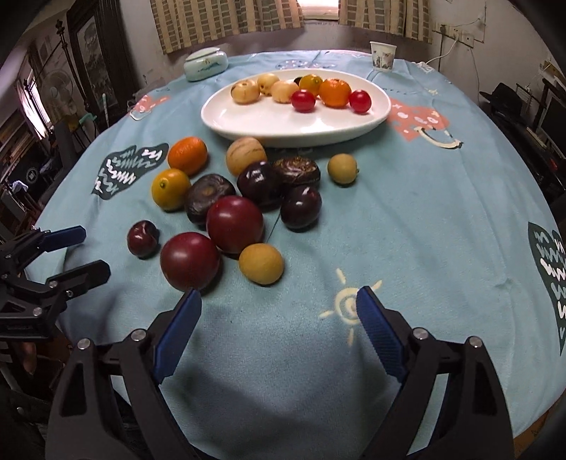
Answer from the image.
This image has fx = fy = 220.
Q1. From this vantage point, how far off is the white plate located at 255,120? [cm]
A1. 26.1 cm from the camera.

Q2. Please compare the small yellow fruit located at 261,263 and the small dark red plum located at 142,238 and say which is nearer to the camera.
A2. Should be the small yellow fruit.

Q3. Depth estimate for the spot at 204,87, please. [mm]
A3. Roughly 422 mm from the viewpoint.

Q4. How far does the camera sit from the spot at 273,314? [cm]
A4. 12.6 cm from the camera.

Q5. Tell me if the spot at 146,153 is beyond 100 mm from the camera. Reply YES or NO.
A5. YES

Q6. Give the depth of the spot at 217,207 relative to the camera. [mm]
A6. Its depth is about 140 mm.

